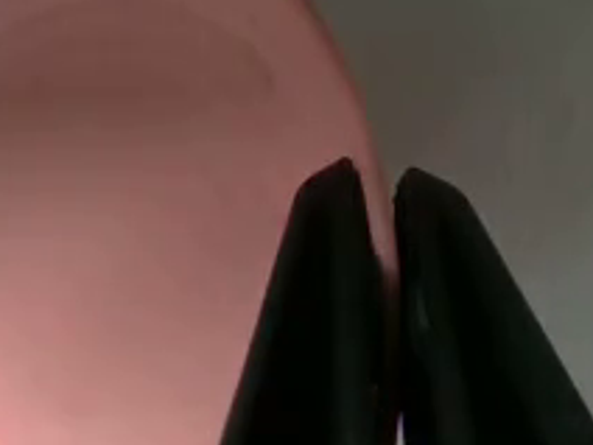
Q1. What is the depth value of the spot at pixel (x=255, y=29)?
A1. 5.5 inches

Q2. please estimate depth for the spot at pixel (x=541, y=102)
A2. 8.0 inches

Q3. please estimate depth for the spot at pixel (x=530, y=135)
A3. 7.9 inches

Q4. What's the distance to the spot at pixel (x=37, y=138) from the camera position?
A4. 6.7 inches

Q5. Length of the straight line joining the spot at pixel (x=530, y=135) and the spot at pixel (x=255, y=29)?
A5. 3.4 inches

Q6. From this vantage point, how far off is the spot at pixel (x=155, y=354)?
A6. 6.2 inches

